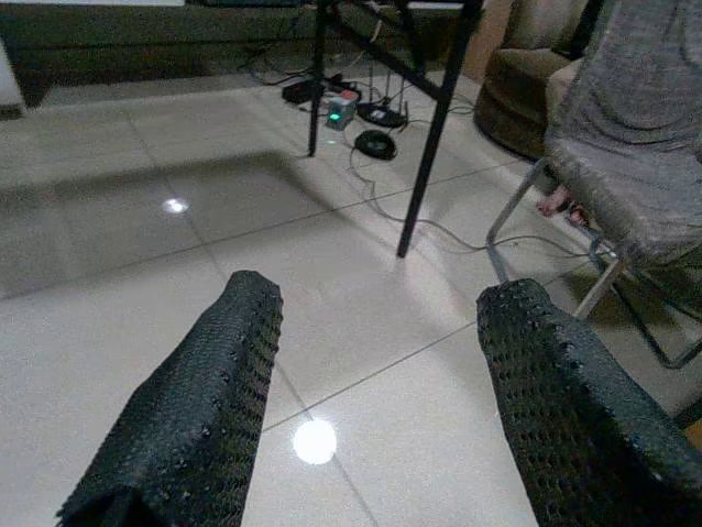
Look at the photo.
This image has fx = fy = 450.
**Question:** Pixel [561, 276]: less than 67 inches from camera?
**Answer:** Yes

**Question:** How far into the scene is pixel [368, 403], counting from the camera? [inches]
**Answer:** 35.0 inches

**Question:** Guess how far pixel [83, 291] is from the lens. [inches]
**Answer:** 38.4 inches

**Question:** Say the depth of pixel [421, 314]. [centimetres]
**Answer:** 107.0 centimetres

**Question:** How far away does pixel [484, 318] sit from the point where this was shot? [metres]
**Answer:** 0.101 metres

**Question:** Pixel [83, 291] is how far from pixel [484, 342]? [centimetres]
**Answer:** 107.0 centimetres

